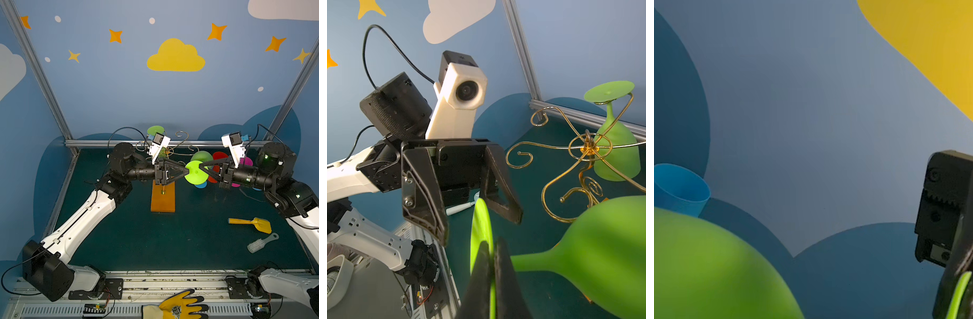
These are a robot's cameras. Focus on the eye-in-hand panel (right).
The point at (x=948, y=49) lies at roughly 23.3 in from the camera.
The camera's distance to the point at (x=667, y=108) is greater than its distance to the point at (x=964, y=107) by 5.1 in.
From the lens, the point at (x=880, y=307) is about 28.8 in away.
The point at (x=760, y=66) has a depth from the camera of 26.6 in.
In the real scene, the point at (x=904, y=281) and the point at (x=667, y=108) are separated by 21.1 in, point to point.
